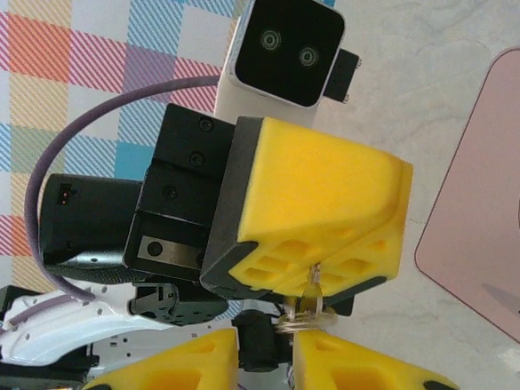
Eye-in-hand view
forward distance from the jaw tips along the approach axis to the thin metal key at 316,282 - 0.5 inches
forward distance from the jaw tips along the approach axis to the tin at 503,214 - 5.5 inches
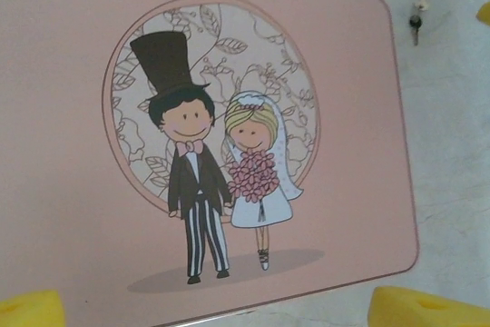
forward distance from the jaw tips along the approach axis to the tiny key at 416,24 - 12.5 inches
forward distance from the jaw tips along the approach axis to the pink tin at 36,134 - 2.9 inches
